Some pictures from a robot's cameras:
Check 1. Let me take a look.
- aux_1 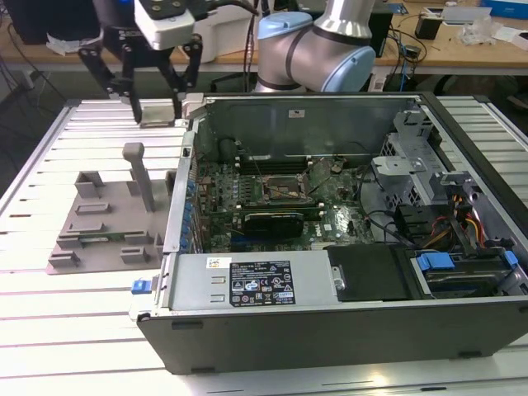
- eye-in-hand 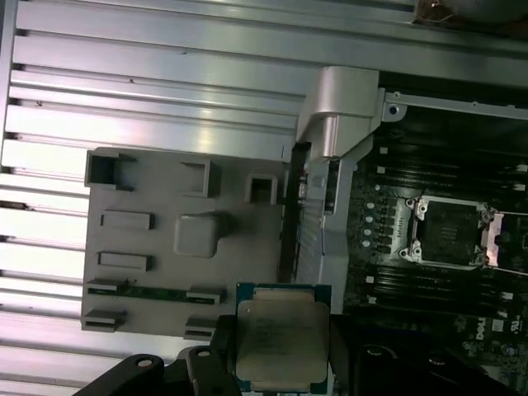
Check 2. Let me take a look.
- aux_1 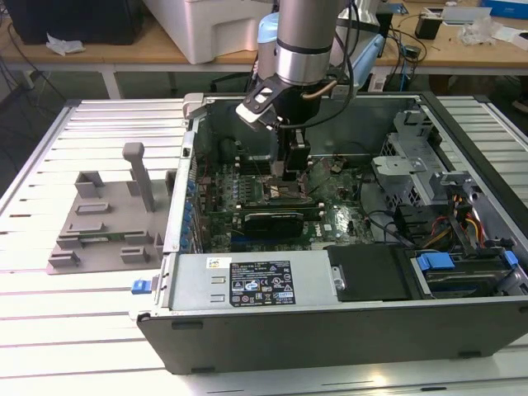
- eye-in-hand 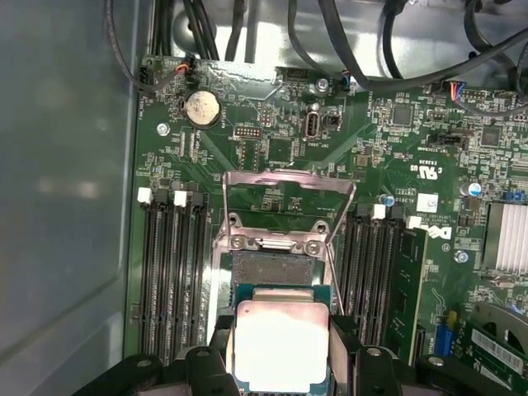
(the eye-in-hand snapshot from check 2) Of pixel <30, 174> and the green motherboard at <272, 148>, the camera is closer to pixel <30, 174>.
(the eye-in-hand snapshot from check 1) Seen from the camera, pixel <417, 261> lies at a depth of 35.6cm.
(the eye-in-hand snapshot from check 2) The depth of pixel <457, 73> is 19.2cm.
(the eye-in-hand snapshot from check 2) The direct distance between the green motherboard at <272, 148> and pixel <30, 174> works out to 12.8cm.
